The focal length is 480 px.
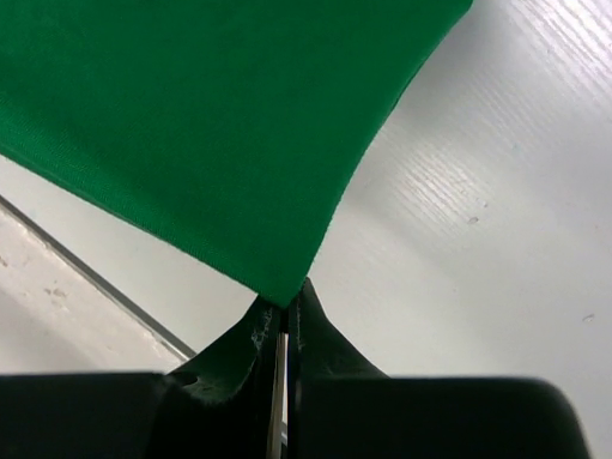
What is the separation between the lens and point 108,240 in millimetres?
357

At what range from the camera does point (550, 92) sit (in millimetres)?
228

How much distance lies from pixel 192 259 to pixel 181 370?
269 millimetres

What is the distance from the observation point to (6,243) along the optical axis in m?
0.385

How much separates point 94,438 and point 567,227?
0.909 ft

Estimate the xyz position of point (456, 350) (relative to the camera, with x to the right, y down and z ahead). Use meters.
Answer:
(0.102, 0.082, 0.321)

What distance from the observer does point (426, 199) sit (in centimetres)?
27.2

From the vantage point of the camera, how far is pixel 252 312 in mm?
113

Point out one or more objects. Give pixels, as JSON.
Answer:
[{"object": "cloth", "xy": [198, 78]}]

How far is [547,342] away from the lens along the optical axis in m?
0.299

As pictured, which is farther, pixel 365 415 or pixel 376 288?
pixel 376 288

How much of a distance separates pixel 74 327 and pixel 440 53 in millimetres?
370

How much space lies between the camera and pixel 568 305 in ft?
0.924

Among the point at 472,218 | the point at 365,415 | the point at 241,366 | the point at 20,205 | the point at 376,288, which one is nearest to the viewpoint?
the point at 365,415

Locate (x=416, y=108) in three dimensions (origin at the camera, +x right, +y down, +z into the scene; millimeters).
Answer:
(58, -64, 249)

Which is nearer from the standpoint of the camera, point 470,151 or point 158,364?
point 470,151

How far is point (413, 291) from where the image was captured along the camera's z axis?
1.004 feet

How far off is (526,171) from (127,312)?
0.315 metres
